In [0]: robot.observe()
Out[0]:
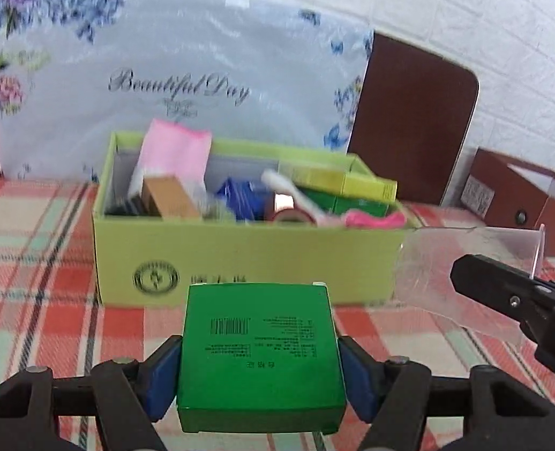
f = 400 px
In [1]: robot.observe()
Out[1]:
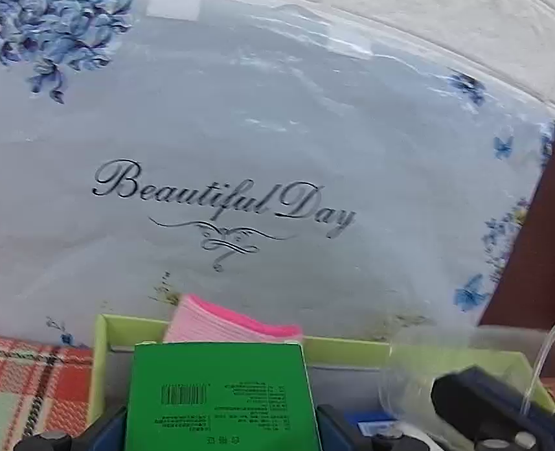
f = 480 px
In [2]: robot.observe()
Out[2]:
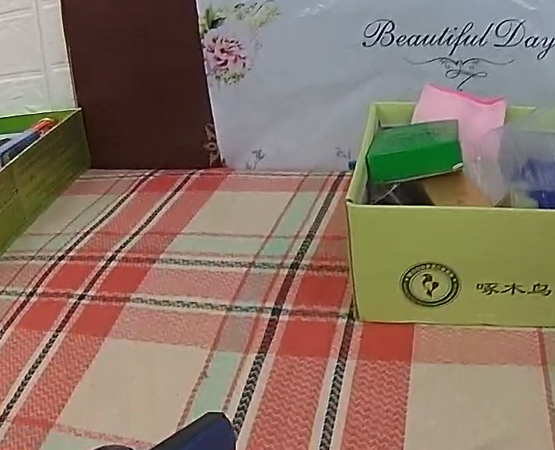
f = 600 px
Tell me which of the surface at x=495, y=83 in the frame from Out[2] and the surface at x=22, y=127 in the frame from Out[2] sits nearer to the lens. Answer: That's the surface at x=495, y=83 in the frame from Out[2].
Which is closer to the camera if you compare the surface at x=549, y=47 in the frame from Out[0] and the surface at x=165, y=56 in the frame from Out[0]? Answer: Should be the surface at x=165, y=56 in the frame from Out[0].
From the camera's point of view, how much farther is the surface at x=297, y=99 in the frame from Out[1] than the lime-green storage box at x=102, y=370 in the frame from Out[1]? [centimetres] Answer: The gap is 9.4 cm.
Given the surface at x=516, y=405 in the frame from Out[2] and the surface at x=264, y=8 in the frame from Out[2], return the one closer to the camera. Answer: the surface at x=516, y=405 in the frame from Out[2]
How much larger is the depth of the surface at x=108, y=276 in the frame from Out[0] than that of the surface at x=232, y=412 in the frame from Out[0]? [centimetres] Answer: Looks like 17.3 cm.
